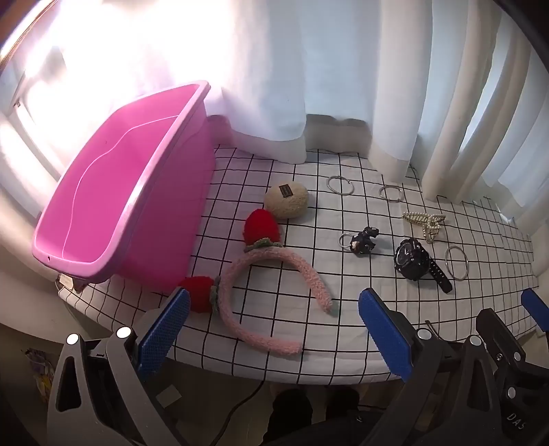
Seen from the camera, of the surface at (168, 138) and the surface at (310, 391) the further one is the surface at (310, 391).
Comparing the surface at (233, 399) with the surface at (120, 170), the nearer to the camera is the surface at (120, 170).
Comparing the surface at (174, 270) with the surface at (138, 230), the object at greater depth is the surface at (174, 270).
The surface at (216, 295) has a depth from the camera of 0.28 m.
As the crow flies, the surface at (120, 170) to the surface at (168, 138) is 0.27 m.
